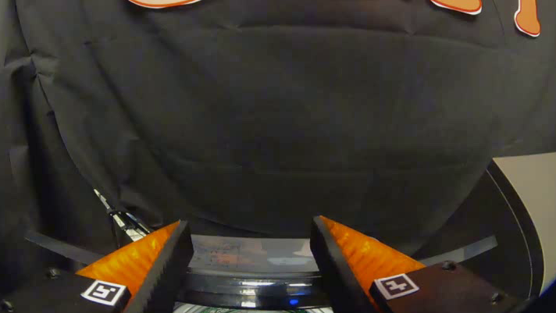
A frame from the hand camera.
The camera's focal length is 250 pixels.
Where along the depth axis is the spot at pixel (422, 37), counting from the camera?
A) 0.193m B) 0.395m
B)
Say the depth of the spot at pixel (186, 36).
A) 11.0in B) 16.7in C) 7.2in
B)
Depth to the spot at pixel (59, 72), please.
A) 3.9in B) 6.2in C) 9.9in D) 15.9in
D)
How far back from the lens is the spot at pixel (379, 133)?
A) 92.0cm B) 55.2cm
B)
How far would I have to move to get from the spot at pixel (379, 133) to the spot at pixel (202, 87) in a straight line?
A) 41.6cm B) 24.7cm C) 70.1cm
A)
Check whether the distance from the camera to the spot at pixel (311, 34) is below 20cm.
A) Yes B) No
B)
